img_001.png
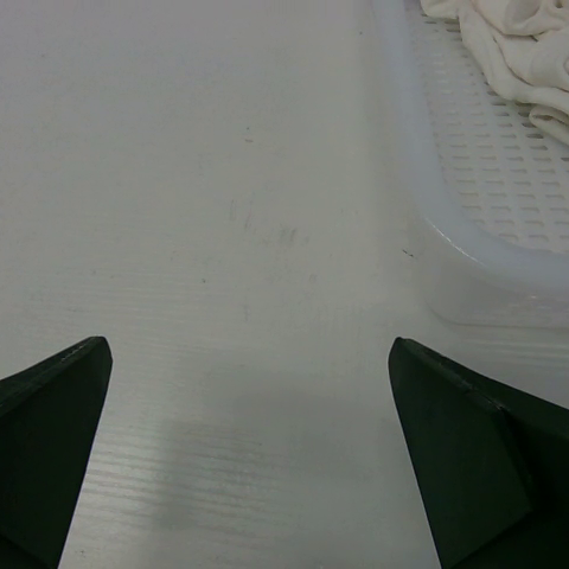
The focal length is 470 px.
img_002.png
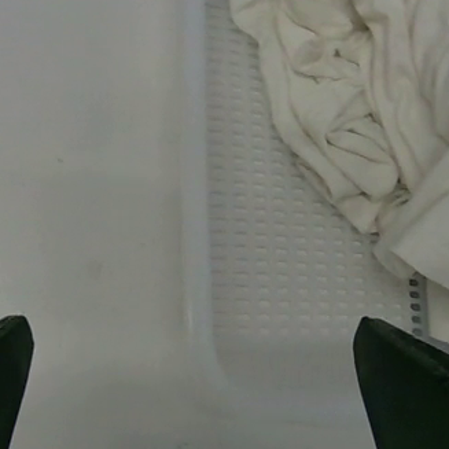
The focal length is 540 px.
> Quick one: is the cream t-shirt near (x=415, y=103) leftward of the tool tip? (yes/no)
no
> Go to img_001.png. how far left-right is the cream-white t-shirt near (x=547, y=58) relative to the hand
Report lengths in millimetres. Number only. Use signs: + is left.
-179
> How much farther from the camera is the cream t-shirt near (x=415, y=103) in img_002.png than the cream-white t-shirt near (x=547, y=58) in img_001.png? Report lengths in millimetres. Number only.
118
